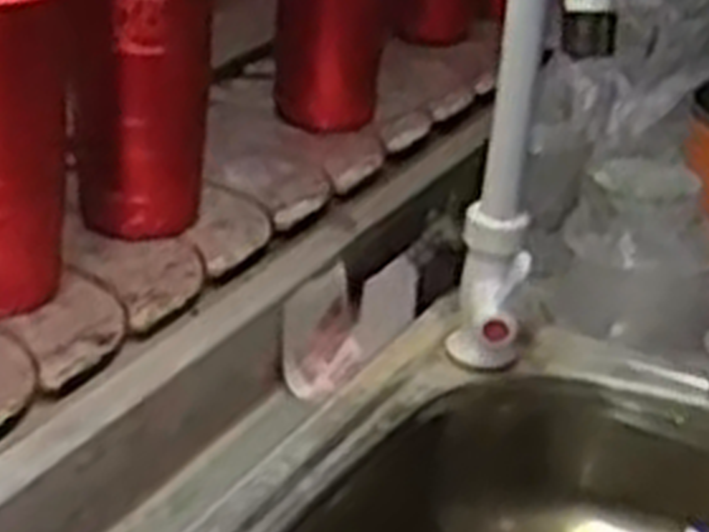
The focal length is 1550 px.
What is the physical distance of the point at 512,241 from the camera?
0.856 m

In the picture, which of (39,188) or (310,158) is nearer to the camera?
(39,188)

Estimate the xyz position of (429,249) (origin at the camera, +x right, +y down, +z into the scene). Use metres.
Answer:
(0.049, -0.011, 1.013)

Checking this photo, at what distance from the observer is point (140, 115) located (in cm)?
93.4

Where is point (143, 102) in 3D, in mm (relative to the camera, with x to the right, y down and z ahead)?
(-125, -97, 932)

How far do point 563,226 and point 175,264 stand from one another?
24.5 cm

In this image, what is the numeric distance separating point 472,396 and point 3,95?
302mm

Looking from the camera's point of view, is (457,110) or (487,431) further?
(457,110)

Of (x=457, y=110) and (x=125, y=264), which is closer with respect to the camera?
(x=125, y=264)

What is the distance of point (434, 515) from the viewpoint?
948mm

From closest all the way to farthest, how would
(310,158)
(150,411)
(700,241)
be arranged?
(150,411)
(700,241)
(310,158)

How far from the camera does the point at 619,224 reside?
92.1 cm

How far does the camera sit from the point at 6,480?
723mm

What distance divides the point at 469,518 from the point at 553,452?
0.214 ft

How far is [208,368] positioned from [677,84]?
42.9 cm

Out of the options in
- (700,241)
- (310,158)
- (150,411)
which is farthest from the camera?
(310,158)

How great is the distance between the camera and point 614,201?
92.3 cm

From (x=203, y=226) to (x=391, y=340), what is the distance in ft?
0.464

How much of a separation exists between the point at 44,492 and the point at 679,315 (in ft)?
1.310

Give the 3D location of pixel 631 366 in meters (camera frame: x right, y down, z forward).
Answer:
(0.163, 0.059, 0.907)

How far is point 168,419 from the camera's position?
824 millimetres

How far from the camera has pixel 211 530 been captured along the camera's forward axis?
0.731 m

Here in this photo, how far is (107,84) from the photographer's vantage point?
93.0cm
